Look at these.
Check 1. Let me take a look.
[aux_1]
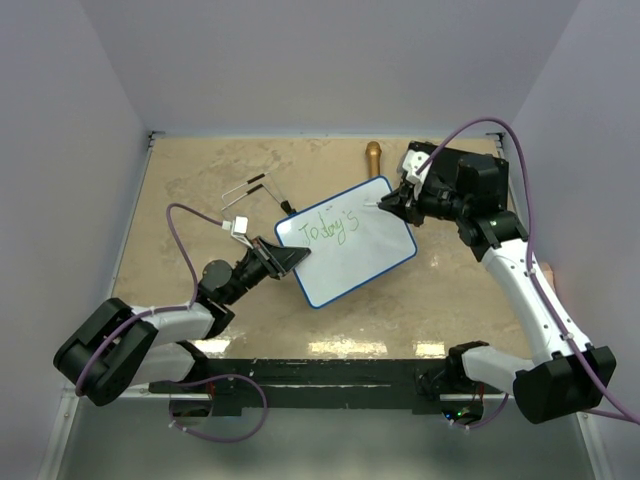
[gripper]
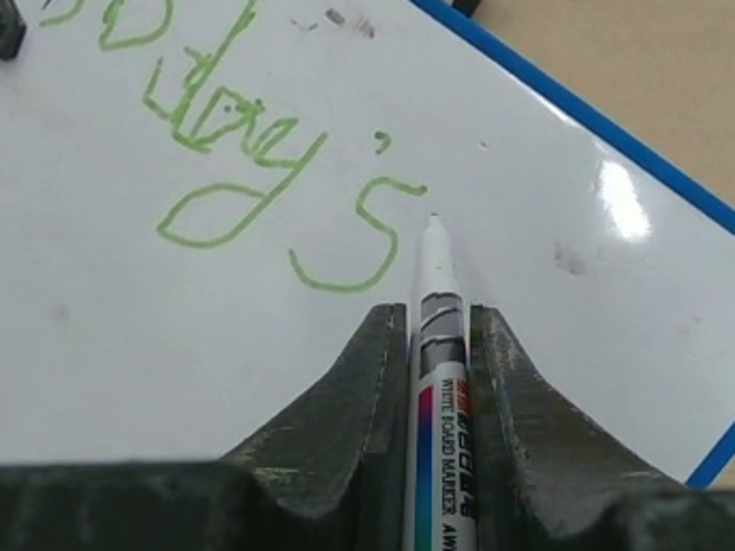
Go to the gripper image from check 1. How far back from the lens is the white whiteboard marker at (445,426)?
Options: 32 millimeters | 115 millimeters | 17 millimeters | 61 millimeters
115 millimeters
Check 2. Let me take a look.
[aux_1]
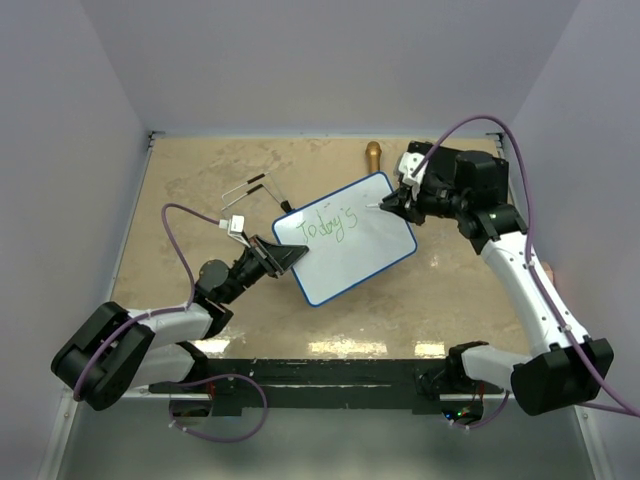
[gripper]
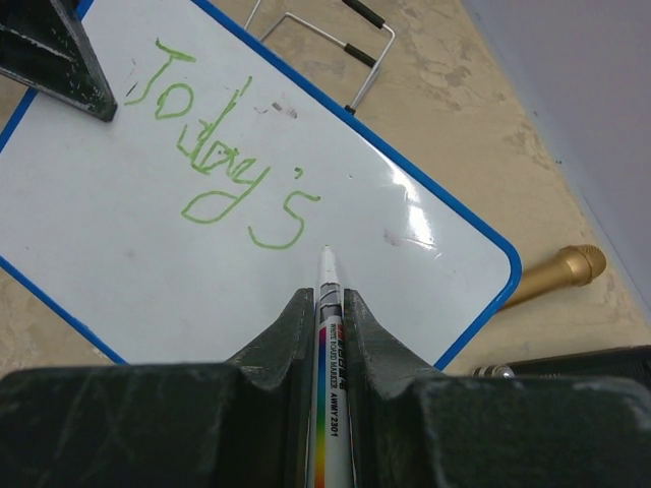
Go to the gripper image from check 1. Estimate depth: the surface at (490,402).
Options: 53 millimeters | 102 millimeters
102 millimeters
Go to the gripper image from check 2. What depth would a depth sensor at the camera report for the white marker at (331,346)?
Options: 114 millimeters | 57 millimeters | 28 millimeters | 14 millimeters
114 millimeters
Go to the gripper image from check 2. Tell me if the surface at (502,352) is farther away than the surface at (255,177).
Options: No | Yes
Yes
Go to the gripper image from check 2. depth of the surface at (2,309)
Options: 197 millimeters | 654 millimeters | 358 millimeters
358 millimeters
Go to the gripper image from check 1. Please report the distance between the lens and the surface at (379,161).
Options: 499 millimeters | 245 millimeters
245 millimeters
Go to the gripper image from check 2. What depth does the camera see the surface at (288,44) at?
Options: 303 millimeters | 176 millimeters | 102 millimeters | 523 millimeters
523 millimeters
